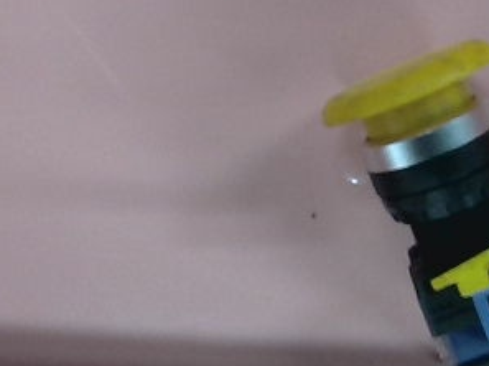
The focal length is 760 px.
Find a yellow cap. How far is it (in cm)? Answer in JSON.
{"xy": [417, 96], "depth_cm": 14.6}
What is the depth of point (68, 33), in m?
0.184
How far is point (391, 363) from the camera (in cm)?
19.6
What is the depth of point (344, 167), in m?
0.187
